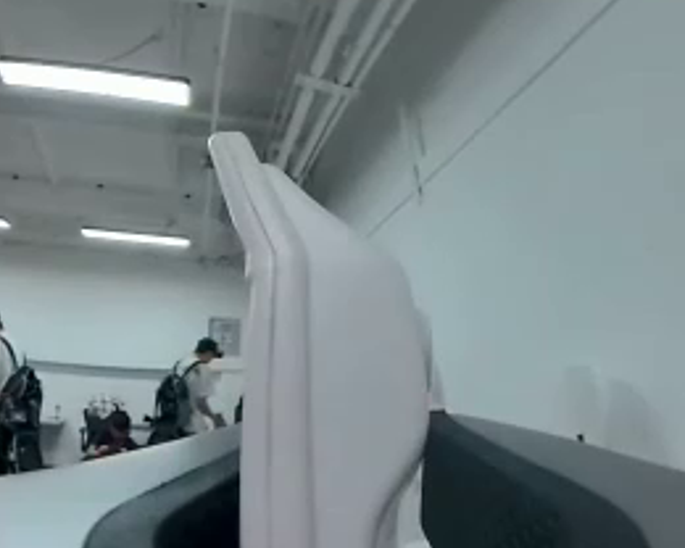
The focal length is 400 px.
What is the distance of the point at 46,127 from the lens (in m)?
3.280

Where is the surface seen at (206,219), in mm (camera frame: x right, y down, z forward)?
(-1585, -600, 4524)

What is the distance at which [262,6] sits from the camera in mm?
2312

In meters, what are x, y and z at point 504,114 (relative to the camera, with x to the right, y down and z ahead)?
(0.656, -0.639, 1.437)

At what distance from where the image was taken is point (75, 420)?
4533 mm

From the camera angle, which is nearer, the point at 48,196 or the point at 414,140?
the point at 414,140

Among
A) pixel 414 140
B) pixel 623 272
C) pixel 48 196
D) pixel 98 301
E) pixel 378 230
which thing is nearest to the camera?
pixel 623 272

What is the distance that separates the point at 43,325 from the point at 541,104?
19.026ft

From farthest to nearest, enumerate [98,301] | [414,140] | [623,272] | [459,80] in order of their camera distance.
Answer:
[98,301], [414,140], [459,80], [623,272]

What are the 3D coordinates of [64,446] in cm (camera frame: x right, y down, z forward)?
(-345.8, 222.5, 441.3)

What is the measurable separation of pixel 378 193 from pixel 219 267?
3705mm

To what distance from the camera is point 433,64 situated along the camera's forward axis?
1986 millimetres

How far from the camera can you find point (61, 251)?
4.850 meters

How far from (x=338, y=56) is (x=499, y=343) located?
6.013 feet

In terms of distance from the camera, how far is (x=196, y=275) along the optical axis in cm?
554.3

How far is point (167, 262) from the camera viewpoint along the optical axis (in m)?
5.415

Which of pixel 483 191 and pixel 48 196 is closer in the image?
pixel 483 191

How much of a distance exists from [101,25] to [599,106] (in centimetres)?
335.5

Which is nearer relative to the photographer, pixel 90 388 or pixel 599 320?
pixel 599 320

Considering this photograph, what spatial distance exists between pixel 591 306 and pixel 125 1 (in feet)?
11.024

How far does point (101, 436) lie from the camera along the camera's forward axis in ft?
13.406

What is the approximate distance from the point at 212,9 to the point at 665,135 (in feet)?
9.615

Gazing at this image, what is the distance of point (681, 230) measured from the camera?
785 millimetres
